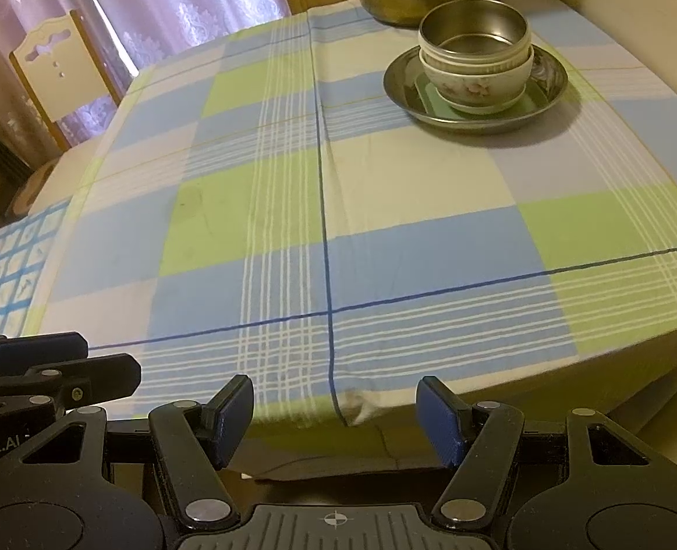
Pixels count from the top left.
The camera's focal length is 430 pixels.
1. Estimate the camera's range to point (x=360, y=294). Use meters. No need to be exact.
0.35 m
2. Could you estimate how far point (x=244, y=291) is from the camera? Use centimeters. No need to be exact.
38 cm
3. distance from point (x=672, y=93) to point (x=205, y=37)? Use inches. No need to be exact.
67 in
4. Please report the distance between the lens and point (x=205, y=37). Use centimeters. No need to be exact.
157 cm
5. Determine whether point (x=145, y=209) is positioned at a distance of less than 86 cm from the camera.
yes
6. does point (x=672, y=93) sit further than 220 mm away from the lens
yes
